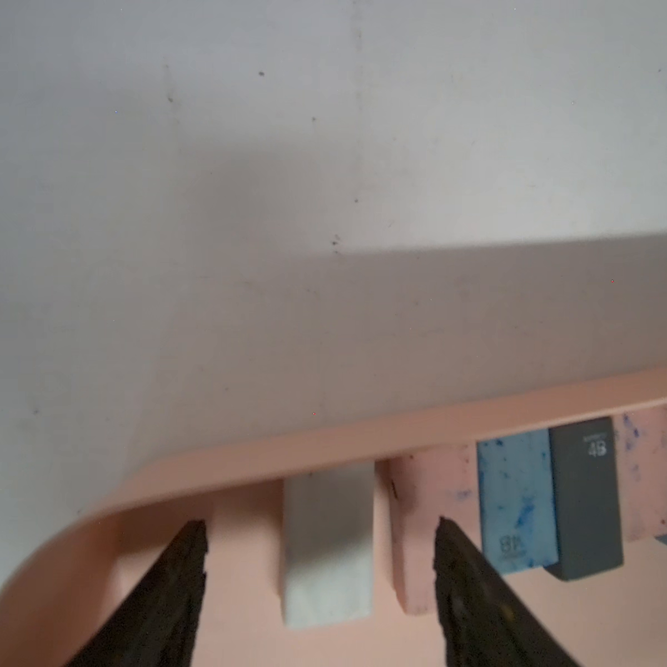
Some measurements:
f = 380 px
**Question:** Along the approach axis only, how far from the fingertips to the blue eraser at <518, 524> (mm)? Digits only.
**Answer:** 13

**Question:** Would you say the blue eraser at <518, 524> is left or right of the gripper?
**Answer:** right

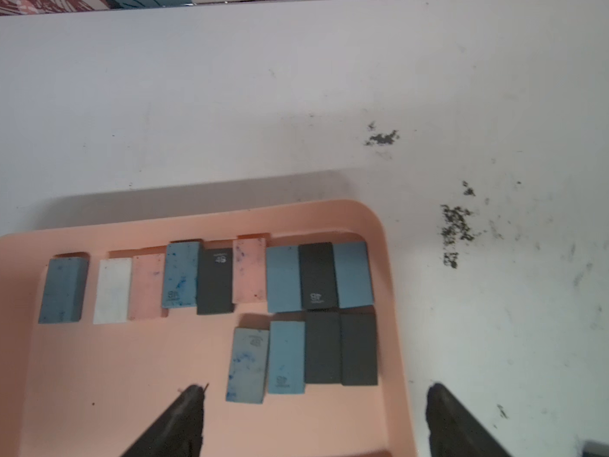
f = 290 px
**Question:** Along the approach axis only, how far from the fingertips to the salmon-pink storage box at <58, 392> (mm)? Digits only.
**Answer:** 74

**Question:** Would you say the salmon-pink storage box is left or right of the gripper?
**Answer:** left

